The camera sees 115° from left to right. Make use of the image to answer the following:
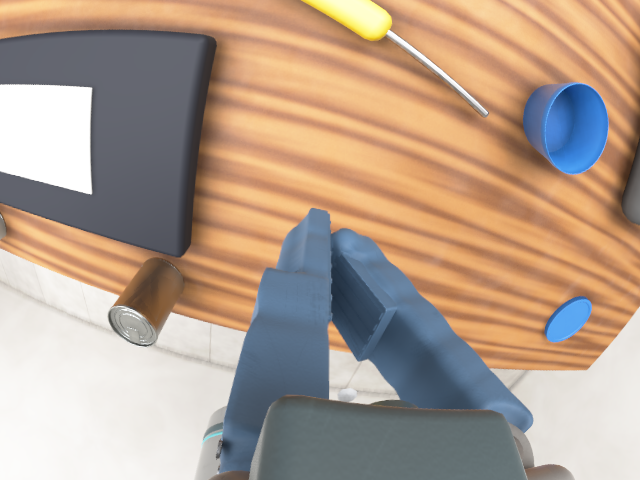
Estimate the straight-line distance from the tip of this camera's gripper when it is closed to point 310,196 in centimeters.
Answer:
16.2

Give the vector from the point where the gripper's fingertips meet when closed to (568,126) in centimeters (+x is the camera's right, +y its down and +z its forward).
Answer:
(26.3, -12.2, 10.1)

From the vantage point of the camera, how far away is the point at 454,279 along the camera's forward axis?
35.5 centimetres

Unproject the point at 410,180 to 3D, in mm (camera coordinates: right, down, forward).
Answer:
(87, -57, 295)

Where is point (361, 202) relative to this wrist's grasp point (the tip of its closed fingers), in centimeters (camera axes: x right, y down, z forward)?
(3.9, -3.7, 15.8)

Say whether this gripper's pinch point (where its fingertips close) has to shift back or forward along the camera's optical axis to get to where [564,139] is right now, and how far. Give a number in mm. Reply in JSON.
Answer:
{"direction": "forward", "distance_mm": 109}

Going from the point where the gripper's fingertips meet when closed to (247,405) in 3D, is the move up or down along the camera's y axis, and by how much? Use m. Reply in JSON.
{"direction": "down", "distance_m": 0.031}

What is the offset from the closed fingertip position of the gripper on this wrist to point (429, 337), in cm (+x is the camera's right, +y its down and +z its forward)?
(3.2, 2.9, -6.1)

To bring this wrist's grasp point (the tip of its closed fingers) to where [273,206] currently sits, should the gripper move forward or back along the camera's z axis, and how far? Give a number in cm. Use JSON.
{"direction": "forward", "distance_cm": 16.2}

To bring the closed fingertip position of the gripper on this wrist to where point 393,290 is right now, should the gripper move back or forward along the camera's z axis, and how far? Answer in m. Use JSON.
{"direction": "back", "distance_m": 0.046}

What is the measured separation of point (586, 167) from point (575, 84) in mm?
82

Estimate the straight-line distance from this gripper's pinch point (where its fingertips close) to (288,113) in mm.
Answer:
164

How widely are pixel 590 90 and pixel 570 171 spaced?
0.273 ft

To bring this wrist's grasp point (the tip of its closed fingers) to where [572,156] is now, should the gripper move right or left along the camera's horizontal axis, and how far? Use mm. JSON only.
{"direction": "right", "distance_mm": 259}

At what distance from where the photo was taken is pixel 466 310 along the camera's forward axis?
381 mm

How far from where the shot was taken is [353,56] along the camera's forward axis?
0.239 metres

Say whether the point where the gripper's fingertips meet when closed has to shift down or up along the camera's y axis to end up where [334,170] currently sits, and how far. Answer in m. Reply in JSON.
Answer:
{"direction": "up", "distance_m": 0.066}

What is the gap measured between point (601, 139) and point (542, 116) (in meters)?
0.087

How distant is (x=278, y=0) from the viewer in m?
0.214

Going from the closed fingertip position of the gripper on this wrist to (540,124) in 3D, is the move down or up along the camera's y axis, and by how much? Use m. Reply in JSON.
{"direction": "up", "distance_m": 0.102}
